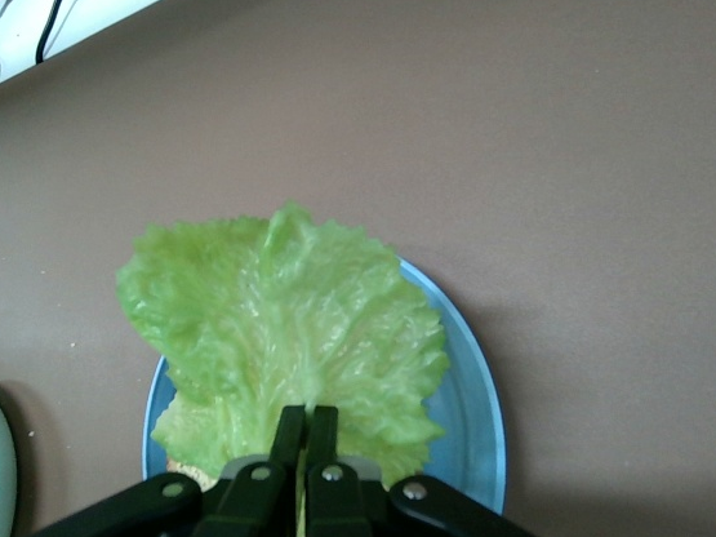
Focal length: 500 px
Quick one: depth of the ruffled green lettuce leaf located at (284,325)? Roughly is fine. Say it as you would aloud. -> six inches
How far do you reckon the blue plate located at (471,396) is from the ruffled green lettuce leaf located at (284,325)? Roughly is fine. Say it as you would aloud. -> four inches
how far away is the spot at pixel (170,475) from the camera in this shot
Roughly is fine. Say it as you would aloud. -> five inches
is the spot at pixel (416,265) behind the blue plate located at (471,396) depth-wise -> yep
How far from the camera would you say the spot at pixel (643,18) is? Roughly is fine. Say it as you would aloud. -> nine inches
